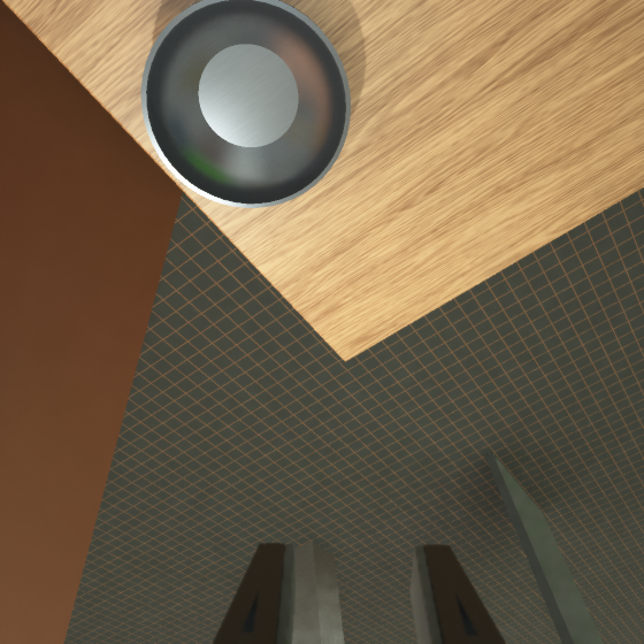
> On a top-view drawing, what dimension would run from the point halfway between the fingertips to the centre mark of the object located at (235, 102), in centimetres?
about 3cm
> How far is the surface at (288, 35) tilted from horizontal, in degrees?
about 33°
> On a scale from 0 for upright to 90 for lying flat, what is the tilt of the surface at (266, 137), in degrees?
about 90°
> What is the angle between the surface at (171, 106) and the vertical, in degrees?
about 53°
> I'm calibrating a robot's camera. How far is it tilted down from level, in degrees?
about 53°
